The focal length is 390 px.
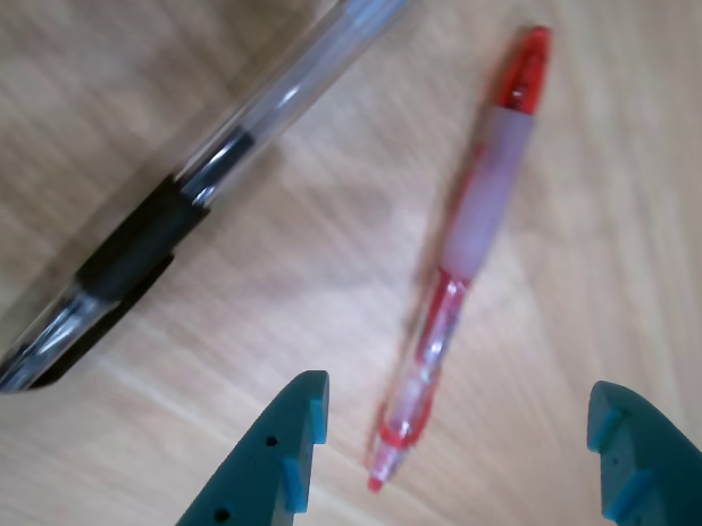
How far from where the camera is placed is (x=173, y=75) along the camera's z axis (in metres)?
0.12

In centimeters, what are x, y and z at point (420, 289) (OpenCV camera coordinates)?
(3.1, 1.2, 17.7)

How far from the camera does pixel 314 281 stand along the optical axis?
0.16 metres

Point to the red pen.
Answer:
[471, 235]

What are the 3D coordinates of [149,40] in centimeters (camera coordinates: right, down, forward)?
(-6.0, -6.6, 11.8)

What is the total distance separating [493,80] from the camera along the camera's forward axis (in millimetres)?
146

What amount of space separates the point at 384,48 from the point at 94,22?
8.7 centimetres

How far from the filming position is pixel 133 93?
12.2 cm

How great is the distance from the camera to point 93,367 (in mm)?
157

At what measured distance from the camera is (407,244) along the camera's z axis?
166 millimetres

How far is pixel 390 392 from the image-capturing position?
0.20m

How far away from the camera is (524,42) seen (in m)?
0.14

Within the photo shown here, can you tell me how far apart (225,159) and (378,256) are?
0.07m

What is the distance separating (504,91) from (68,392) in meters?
0.21

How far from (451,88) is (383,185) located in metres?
0.04

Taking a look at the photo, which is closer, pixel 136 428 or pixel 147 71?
pixel 147 71
